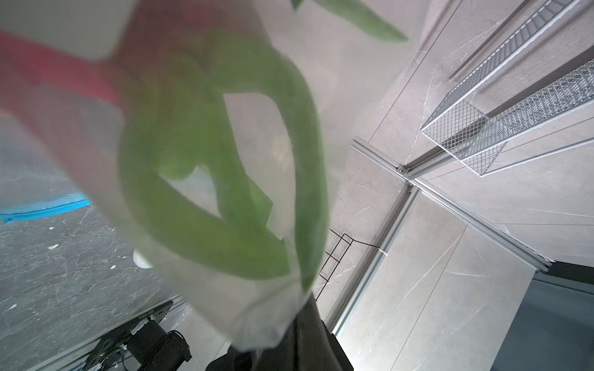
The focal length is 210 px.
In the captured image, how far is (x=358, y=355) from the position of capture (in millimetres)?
721

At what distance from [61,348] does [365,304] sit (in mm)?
770

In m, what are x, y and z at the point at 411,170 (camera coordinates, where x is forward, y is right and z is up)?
(0.766, 0.423, 0.024)

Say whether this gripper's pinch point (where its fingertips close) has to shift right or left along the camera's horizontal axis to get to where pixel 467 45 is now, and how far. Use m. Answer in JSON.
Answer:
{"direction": "right", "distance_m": 0.283}

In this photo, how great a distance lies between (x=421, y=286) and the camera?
750 millimetres

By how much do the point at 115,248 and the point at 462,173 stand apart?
32.29 inches

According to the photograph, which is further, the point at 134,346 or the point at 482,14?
the point at 134,346

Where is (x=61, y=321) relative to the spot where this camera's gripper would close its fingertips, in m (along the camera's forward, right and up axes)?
(0.196, -0.330, -0.140)

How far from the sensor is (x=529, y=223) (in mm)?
606

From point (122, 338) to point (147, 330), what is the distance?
0.045m

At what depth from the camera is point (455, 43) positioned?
35.2 centimetres

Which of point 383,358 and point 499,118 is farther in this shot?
point 383,358

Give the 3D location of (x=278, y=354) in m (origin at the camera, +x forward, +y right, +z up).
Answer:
(0.060, -0.005, -0.048)

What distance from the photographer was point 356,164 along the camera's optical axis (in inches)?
34.26

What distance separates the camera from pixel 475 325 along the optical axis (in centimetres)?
71.2

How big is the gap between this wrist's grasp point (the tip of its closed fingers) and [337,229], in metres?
0.758

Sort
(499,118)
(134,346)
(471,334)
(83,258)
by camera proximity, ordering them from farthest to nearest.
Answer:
(471,334), (134,346), (499,118), (83,258)

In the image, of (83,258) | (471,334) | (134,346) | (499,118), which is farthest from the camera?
(471,334)

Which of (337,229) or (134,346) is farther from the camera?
(337,229)

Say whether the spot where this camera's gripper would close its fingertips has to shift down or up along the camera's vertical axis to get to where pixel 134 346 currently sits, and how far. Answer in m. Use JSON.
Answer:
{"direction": "down", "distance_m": 0.295}

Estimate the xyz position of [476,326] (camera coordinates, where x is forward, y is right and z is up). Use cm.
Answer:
(71.1, 61.7, -47.8)

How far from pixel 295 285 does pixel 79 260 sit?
32.8cm

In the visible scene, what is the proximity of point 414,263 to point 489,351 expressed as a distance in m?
0.334

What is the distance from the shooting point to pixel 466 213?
30.16 inches

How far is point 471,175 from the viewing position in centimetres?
59.5

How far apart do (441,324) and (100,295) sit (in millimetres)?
953

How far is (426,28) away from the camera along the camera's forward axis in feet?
1.181
